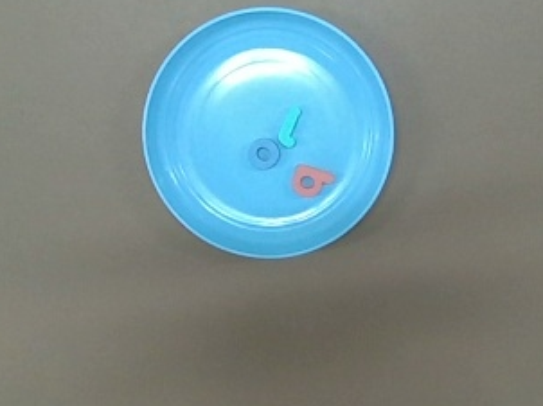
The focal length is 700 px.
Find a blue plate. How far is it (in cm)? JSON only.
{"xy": [268, 119], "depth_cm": 56.3}
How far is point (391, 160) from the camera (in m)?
0.547
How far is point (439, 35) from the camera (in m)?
0.554
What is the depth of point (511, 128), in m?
0.564
